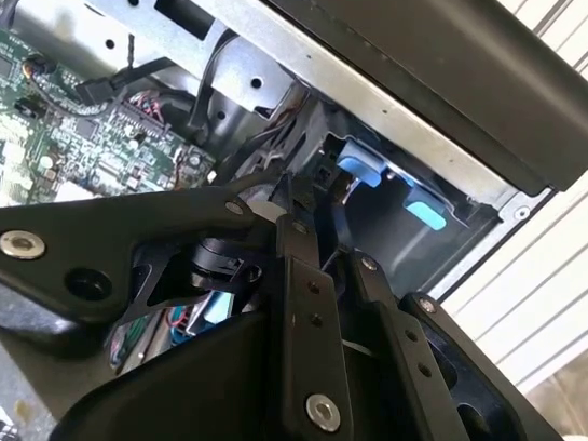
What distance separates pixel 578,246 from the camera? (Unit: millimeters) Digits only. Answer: 348
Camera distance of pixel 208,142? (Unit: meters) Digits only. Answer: 0.298
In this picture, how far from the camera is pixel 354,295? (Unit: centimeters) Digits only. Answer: 11.1
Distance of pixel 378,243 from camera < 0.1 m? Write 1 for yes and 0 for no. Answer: 0
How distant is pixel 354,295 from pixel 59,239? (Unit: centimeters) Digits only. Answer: 7.0
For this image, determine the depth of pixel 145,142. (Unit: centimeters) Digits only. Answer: 28.9
